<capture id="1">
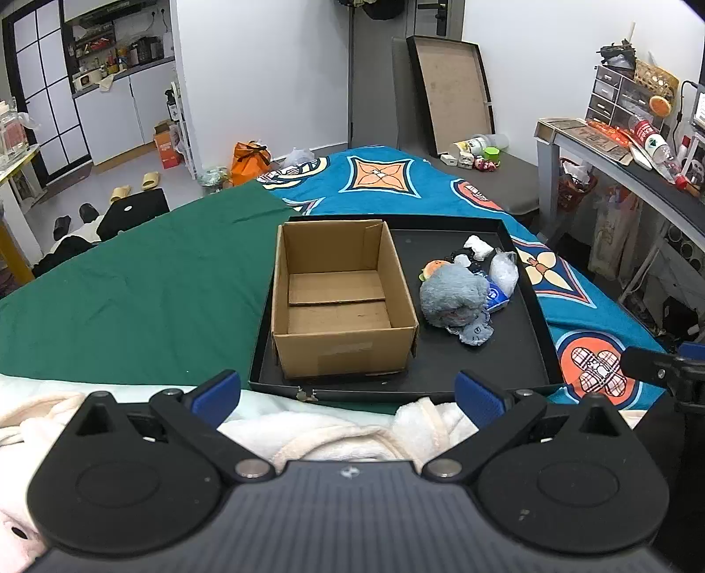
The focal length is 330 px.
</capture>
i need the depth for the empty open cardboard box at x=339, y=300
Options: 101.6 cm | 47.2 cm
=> 47.2 cm
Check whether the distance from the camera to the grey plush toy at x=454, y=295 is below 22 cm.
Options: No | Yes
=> No
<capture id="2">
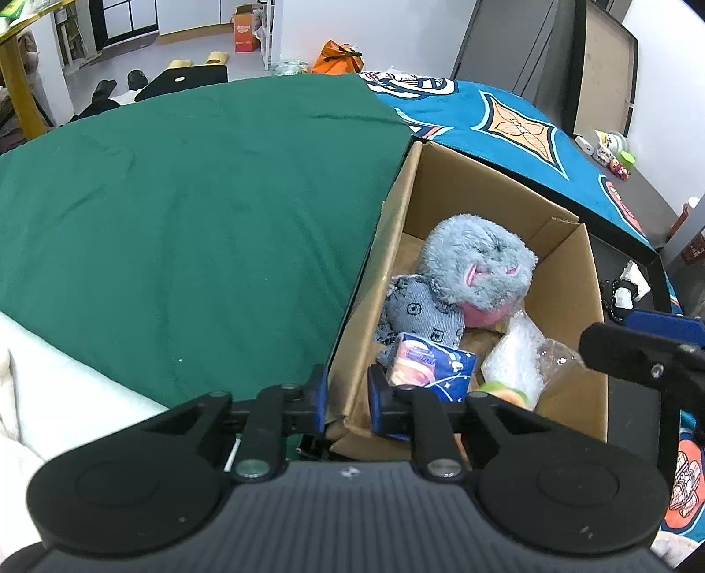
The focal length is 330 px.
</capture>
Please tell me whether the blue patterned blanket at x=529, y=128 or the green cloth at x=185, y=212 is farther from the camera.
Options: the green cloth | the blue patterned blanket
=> the blue patterned blanket
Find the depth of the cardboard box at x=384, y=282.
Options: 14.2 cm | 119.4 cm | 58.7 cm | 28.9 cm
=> 14.2 cm
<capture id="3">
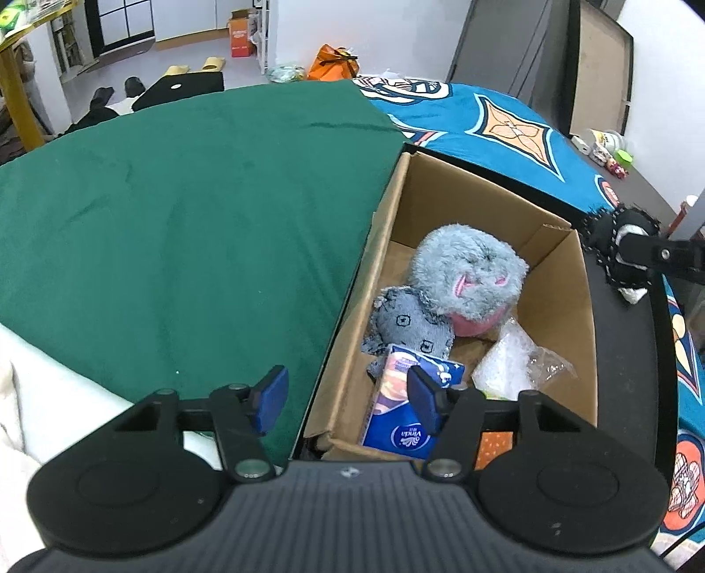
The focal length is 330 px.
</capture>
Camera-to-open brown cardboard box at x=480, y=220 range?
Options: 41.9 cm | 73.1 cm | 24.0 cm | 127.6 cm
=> 24.0 cm
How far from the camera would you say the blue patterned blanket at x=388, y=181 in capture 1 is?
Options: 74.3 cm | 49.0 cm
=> 74.3 cm
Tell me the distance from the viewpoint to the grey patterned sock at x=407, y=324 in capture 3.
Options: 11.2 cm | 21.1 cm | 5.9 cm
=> 21.1 cm
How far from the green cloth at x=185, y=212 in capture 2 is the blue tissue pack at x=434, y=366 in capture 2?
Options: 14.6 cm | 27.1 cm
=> 27.1 cm
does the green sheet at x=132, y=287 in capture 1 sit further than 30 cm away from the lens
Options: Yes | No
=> Yes
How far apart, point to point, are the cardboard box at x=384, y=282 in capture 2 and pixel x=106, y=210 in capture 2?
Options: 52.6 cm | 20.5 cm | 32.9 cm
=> 32.9 cm
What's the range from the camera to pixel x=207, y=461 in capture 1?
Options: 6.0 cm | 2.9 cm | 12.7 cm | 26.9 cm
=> 6.0 cm
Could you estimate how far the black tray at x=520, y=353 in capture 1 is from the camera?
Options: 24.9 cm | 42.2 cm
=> 42.2 cm
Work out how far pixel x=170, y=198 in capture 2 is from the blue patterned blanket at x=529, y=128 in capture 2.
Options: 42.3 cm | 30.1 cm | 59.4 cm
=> 59.4 cm
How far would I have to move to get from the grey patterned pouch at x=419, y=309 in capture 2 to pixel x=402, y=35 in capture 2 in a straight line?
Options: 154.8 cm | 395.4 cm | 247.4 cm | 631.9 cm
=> 154.8 cm
